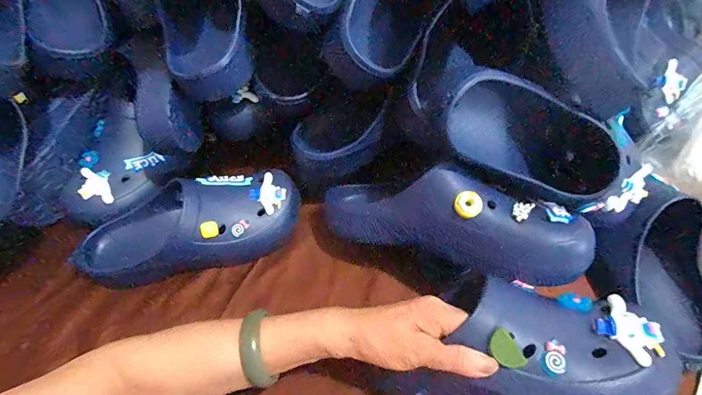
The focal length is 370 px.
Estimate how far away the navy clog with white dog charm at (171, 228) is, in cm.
45.0
